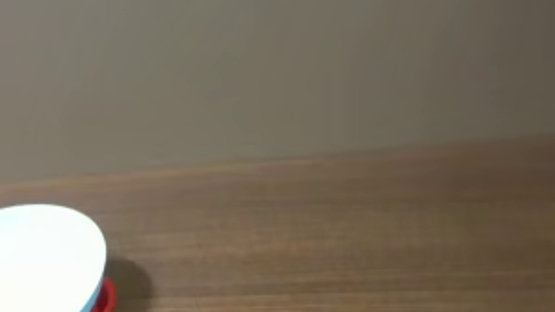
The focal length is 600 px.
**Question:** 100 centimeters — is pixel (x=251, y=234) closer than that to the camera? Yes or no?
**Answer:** yes

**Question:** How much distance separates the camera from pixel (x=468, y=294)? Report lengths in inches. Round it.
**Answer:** The depth is 16 inches.

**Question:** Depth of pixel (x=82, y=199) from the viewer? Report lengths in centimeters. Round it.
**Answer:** It's 59 centimeters away.

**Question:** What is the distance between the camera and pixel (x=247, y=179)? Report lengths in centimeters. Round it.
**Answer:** That's 60 centimeters.

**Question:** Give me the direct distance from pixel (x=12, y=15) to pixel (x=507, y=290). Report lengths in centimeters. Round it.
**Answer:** Approximately 50 centimeters.

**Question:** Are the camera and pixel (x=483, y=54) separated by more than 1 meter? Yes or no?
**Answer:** no

